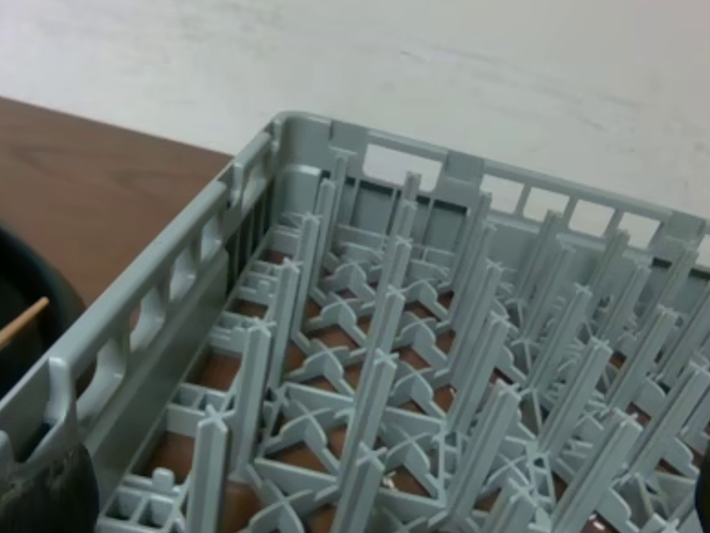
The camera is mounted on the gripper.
Between pixel (520,129) and pixel (447,61), how far is it, in centimetres? No need to be exact. Format: JSON
Answer: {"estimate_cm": 9}
what depth is pixel (511,189) at
[centimetres] No need to be exact. Format: JSON
Answer: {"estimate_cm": 51}
Looking at this photo, is pixel (114,55) farther from the camera than pixel (26,350)? Format: JSON
Answer: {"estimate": true}
